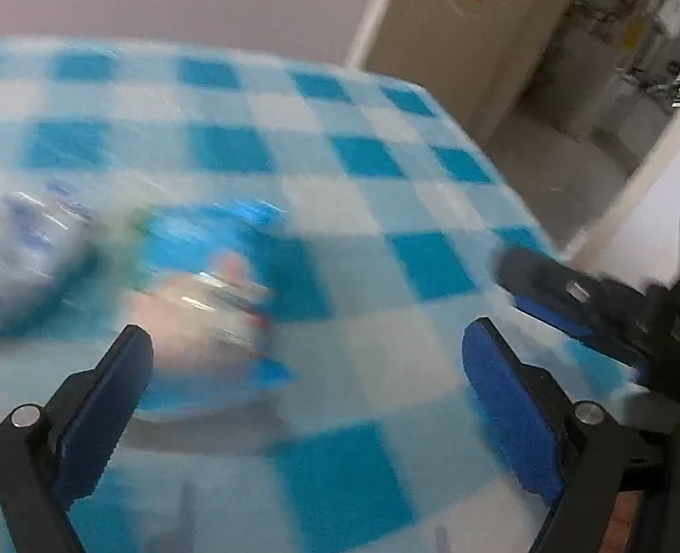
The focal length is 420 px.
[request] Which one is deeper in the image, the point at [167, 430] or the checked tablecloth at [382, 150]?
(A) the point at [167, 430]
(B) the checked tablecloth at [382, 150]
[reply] (B) the checked tablecloth at [382, 150]
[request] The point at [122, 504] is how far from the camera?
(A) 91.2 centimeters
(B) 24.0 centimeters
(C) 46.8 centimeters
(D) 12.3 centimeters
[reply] (D) 12.3 centimeters
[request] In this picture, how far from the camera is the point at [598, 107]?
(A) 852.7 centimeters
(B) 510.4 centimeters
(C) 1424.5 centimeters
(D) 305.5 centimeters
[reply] (D) 305.5 centimeters
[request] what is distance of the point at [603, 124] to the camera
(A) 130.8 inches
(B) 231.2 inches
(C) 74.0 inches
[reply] (A) 130.8 inches
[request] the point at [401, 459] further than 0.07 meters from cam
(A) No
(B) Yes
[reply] (B) Yes
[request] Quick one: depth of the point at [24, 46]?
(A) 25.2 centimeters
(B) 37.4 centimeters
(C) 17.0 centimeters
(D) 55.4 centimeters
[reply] (A) 25.2 centimeters
